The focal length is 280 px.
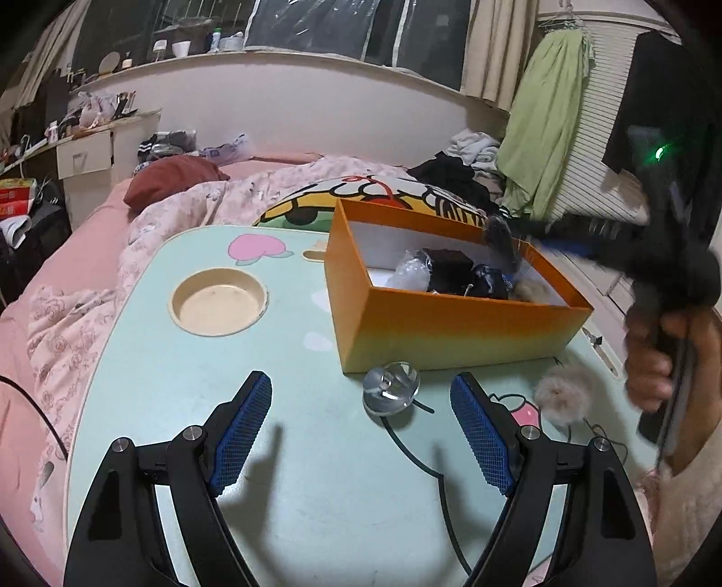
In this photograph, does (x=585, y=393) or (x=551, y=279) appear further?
(x=551, y=279)

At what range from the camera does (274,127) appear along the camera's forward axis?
1.03 metres

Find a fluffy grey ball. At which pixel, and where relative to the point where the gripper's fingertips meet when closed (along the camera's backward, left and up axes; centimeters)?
(564, 393), offset (-3.1, -15.5, -3.0)

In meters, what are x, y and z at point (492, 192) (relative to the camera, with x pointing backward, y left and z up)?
(-1.150, -0.641, 0.557)

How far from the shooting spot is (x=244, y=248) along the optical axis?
0.24 meters

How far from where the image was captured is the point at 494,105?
946 mm

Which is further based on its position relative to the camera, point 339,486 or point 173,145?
point 173,145

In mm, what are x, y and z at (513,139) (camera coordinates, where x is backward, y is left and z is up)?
(-903, -663, 724)

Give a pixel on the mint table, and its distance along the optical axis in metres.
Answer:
(316, 474), 0.117 metres

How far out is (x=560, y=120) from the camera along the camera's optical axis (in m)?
0.69

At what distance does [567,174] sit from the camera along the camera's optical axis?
798 mm

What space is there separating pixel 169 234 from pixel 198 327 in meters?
0.34

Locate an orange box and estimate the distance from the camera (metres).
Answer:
(451,325), 0.158 metres

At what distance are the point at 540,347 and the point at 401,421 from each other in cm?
15.0

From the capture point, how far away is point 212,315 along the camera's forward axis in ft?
0.59

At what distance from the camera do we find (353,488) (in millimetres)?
116

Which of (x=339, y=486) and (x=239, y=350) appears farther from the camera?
(x=239, y=350)

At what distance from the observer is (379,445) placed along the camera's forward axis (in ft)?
0.45

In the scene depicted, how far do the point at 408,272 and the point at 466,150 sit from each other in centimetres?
128.2

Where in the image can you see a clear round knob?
(391, 393)

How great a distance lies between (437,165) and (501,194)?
1.148 feet
